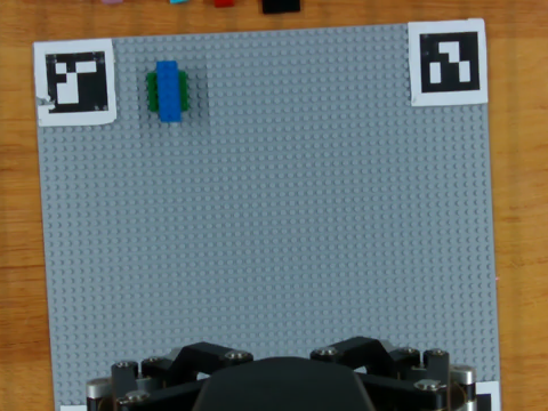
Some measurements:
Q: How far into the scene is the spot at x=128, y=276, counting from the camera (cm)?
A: The spot at x=128, y=276 has a depth from the camera of 44.3 centimeters.
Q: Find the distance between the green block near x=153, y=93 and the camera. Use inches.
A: The camera is separated from the green block near x=153, y=93 by 17.4 inches.
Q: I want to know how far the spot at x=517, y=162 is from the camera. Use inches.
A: In this image, the depth of the spot at x=517, y=162 is roughly 17.4 inches.
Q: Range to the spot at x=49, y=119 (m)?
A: Seen from the camera, the spot at x=49, y=119 lies at a depth of 0.442 meters.
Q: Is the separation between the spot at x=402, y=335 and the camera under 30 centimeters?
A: No.
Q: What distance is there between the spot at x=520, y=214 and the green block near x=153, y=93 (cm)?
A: From the spot at x=520, y=214 to the green block near x=153, y=93 it is 33.0 centimeters.
